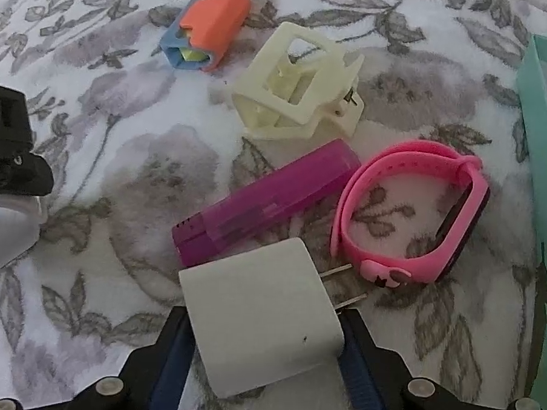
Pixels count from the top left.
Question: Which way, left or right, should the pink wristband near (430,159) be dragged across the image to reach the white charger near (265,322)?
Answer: left

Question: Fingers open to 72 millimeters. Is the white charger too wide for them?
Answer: no

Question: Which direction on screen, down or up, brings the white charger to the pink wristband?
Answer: up

